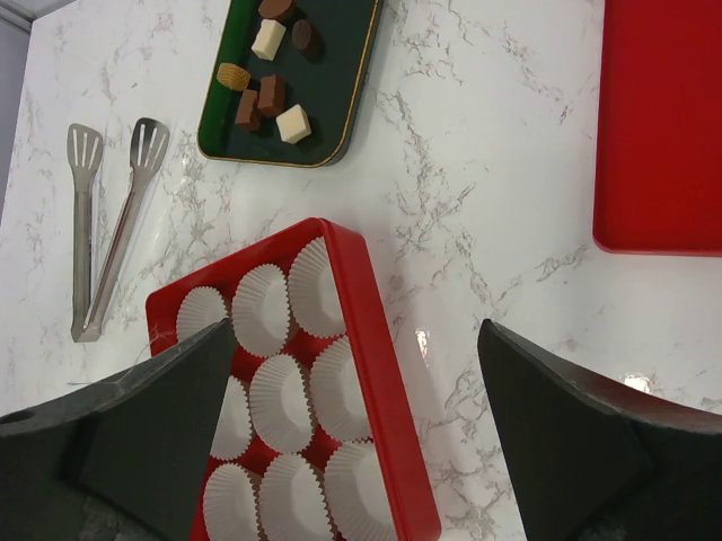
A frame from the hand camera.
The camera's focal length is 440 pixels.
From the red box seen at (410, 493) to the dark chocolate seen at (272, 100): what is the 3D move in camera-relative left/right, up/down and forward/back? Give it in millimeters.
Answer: Left: 116 millimeters; up: 308 millimeters; forward: 132 millimeters.
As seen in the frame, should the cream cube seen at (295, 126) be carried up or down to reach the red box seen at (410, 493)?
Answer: Down.
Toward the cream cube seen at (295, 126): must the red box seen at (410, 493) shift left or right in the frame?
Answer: Left.
